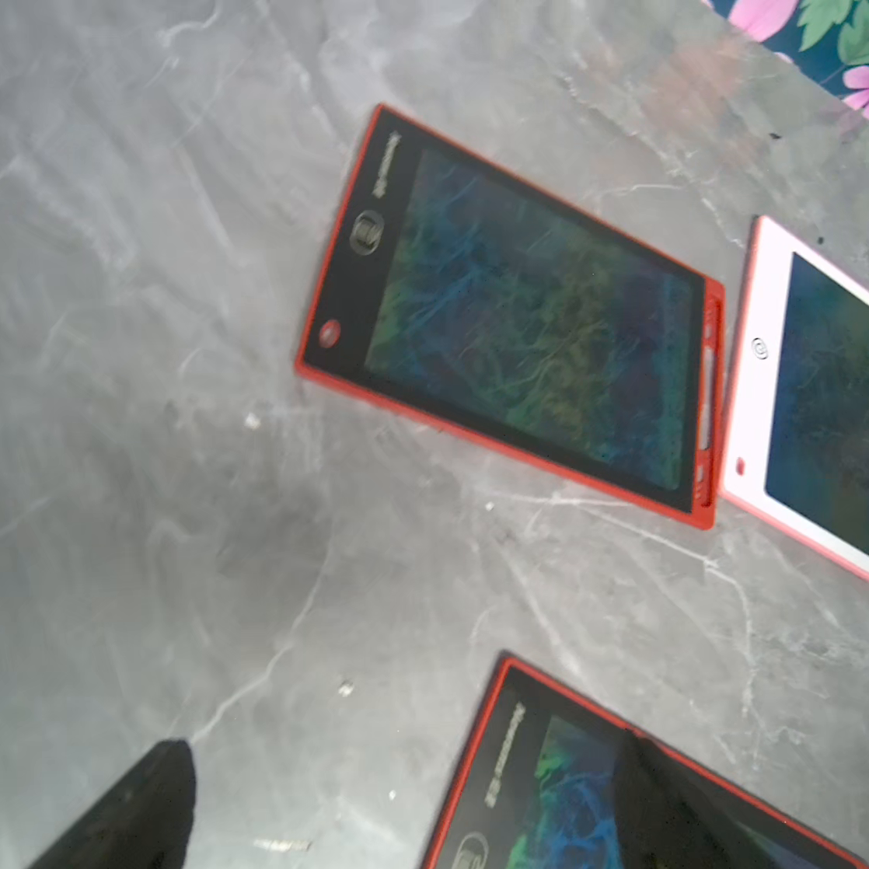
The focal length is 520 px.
| lens-to-red-framed tablet at pixel column 499, row 319 distance | 256mm. |
| the red-framed tablet at pixel column 499, row 319 measured length | 224mm. |
